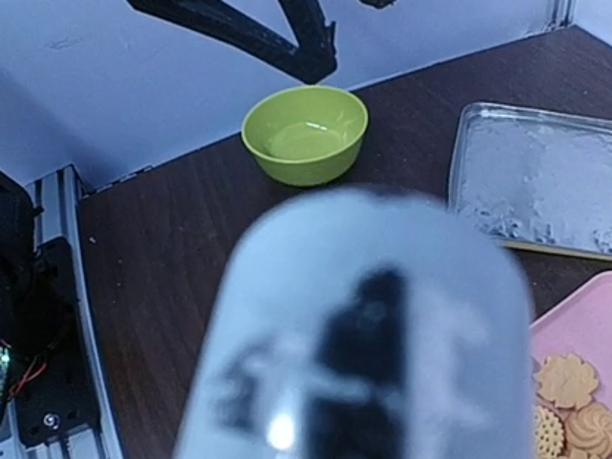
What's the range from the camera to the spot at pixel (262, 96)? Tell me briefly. I'd estimate 57.6 cm.
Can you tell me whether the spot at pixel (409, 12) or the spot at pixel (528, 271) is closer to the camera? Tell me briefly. The spot at pixel (528, 271), by the look of it.
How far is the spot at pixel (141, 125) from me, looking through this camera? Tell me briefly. It's about 54.0 cm away.
